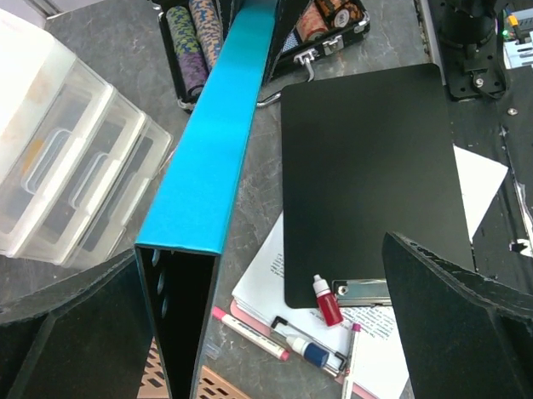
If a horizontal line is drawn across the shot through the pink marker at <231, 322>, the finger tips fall above it.
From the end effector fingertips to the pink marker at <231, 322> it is 0.342 m.
